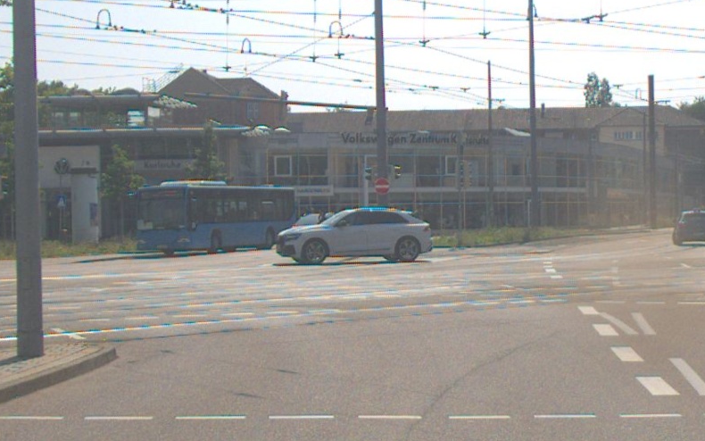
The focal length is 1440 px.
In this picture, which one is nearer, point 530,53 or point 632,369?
point 632,369

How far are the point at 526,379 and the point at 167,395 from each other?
3.47 metres

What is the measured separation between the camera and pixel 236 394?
1282 cm

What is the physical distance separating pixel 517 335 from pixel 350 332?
2.19m

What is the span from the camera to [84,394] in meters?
12.8

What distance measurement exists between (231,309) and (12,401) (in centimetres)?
1136

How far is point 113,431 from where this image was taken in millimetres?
10587

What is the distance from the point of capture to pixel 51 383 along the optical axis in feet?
43.0

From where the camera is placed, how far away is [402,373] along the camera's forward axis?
1438 centimetres

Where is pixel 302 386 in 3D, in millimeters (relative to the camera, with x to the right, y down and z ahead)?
(-447, 1449, 13274)

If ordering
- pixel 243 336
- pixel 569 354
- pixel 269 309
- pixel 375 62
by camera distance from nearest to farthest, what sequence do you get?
pixel 569 354
pixel 243 336
pixel 269 309
pixel 375 62

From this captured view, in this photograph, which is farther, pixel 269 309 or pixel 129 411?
pixel 269 309

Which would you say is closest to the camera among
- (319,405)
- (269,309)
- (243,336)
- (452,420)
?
(452,420)

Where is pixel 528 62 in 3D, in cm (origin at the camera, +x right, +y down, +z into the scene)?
(945, -812, 7681)

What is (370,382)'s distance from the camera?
13.6 m

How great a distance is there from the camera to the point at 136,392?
42.4 ft

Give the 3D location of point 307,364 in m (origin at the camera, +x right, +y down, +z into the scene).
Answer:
(-0.46, 1.44, 15.22)

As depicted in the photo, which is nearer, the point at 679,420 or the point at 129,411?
the point at 679,420

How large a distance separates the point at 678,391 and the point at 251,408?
3.85 metres

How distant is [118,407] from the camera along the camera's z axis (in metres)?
11.9

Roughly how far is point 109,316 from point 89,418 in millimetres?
11350

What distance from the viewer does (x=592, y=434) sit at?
10320mm

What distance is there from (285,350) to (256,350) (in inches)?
12.9
